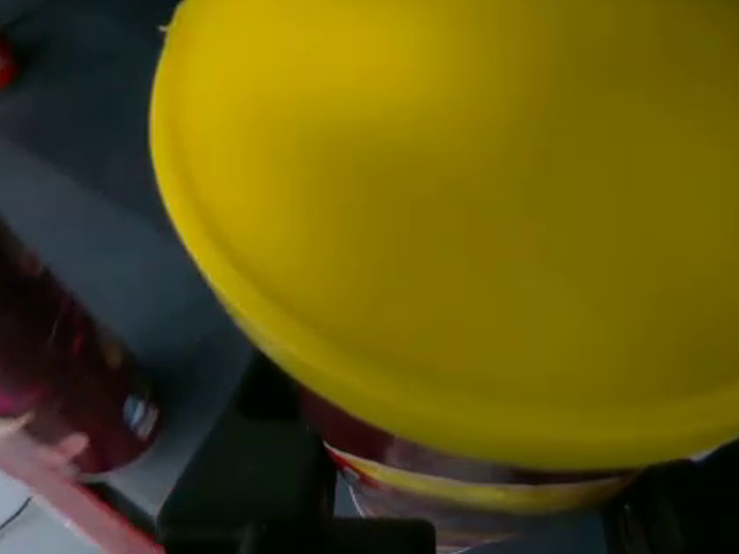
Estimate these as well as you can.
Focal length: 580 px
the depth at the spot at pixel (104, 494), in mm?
309
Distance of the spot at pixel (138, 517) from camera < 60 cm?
Yes.
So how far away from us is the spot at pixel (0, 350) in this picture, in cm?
19.7
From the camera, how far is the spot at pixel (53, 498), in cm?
30.9
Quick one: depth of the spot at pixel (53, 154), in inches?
17.5
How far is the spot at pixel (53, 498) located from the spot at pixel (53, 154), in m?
0.256
